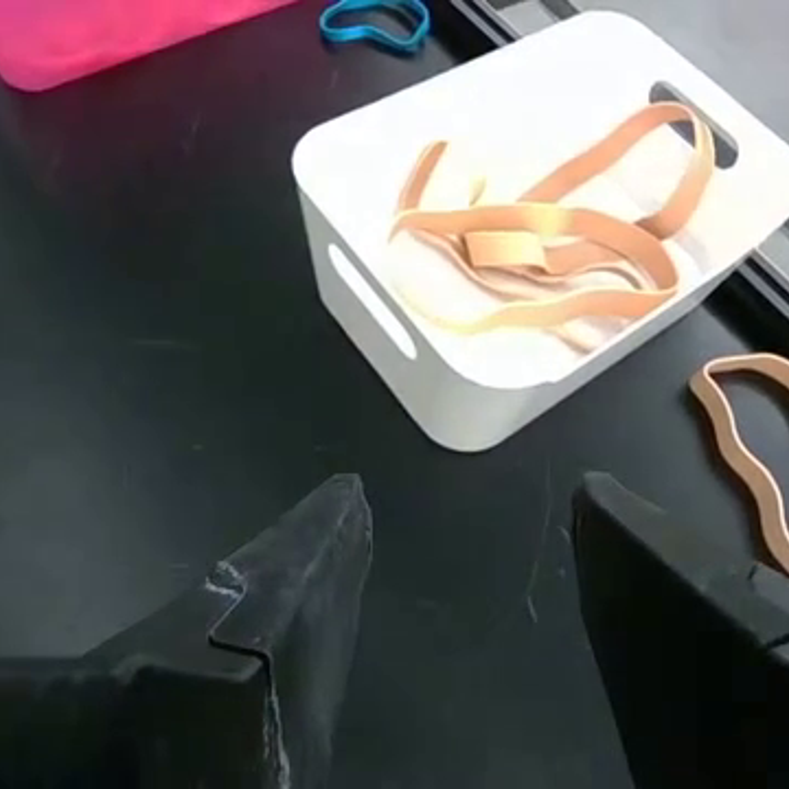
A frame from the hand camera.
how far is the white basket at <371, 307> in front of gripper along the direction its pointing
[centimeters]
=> The white basket at <371, 307>: 18 cm.
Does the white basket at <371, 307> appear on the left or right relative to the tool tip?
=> I'd say left.
